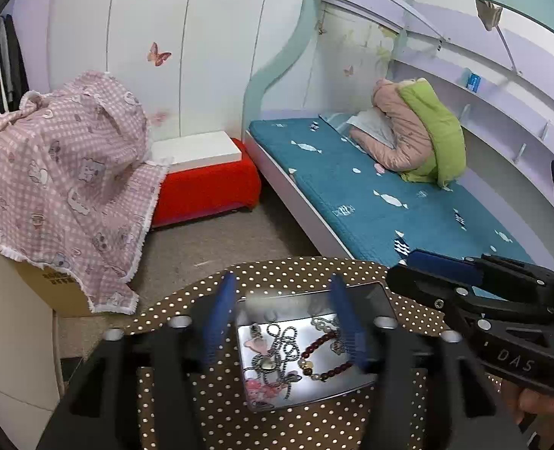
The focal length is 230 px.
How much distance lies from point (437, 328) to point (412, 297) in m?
0.215

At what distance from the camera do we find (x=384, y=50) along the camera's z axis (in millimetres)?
1262

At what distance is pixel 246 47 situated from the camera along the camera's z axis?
0.976 m

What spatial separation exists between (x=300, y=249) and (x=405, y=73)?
5.060 ft

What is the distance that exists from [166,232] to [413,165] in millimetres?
1365

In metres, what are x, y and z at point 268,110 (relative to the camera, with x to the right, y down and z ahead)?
(-0.056, -0.702, 1.316)

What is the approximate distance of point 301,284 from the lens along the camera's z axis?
279mm

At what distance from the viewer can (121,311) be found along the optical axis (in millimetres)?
688

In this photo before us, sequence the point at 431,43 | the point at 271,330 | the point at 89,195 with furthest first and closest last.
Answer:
the point at 431,43 > the point at 89,195 > the point at 271,330

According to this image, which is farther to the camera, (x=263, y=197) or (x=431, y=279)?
(x=263, y=197)

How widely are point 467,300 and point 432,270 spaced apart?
0.189 ft

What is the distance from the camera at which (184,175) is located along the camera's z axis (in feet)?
3.309

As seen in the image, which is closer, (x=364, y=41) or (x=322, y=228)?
(x=322, y=228)

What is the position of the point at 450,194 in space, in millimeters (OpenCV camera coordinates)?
(1035, -173, 1099)

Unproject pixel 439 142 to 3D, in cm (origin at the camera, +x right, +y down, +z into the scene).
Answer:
(83.1, -41.7, 92.9)

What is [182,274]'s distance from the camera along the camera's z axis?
1021 mm

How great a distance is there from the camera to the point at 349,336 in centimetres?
7.5

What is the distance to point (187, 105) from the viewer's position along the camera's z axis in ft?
3.573

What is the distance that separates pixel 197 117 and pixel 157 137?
25.3cm

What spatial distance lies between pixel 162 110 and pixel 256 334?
1240 millimetres

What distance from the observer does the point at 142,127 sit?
80.1 centimetres

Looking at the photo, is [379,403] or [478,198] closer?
[379,403]

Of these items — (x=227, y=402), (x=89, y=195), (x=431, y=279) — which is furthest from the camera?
(x=89, y=195)
